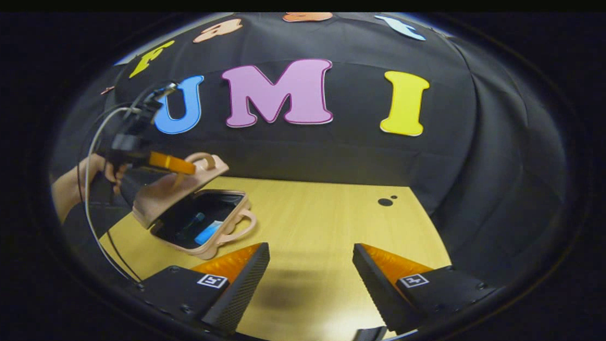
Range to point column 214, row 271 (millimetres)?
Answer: 85 millimetres
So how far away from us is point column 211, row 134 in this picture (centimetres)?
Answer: 61.1 centimetres
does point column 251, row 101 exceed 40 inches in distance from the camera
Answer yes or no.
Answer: no
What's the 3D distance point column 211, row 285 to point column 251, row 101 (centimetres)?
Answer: 58.8 centimetres
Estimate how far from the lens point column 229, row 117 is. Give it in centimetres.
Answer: 56.6 centimetres
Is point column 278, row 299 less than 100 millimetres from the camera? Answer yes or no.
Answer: no
